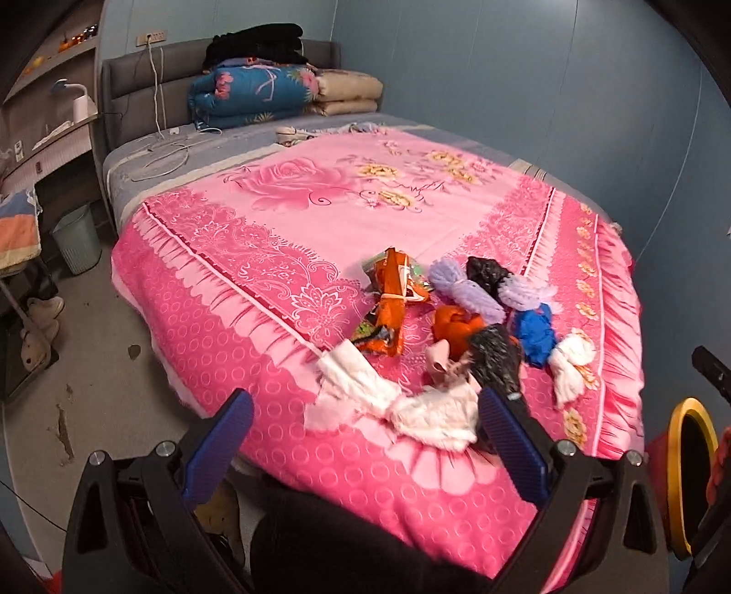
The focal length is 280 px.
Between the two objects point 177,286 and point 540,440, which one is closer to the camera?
point 540,440

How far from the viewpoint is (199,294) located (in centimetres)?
31.4

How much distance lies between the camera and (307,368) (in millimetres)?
260

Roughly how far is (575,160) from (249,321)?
1.812m

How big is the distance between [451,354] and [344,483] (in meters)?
0.164

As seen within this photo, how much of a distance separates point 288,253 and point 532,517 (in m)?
0.439

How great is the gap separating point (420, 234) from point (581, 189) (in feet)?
4.885

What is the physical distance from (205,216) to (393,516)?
0.530 meters

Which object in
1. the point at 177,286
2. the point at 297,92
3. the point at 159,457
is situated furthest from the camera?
the point at 297,92

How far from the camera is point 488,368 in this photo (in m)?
0.222

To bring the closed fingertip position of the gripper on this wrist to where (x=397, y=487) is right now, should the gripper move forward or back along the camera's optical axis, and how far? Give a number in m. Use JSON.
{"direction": "forward", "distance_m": 0.059}

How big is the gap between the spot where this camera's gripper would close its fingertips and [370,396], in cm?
10.8

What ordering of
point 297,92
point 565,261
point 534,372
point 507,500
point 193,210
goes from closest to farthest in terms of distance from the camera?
point 507,500
point 534,372
point 193,210
point 565,261
point 297,92

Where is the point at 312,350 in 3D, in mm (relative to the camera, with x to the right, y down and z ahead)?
(-53, 39, 275)

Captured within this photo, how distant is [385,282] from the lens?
0.995 feet

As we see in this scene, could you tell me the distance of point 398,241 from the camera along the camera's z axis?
45.6cm

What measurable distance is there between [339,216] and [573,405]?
1.550 ft

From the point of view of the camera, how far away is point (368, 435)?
0.732 ft

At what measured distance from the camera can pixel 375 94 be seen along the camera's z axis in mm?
1569

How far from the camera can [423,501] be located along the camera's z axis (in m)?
0.183

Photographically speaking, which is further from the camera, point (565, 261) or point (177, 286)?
point (565, 261)

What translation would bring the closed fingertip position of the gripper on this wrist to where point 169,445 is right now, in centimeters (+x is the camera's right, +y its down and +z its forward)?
(-6.3, 0.9, -6.3)

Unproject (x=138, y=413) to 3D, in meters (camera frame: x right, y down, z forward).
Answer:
(-0.656, 0.296, 0.572)

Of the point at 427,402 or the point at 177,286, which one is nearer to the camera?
the point at 427,402

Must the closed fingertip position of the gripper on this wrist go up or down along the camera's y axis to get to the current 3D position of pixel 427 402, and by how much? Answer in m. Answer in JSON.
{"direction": "down", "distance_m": 0.041}

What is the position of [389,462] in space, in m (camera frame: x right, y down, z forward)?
(0.020, 0.124, 0.205)

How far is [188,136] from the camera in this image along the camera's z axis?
37.77 inches
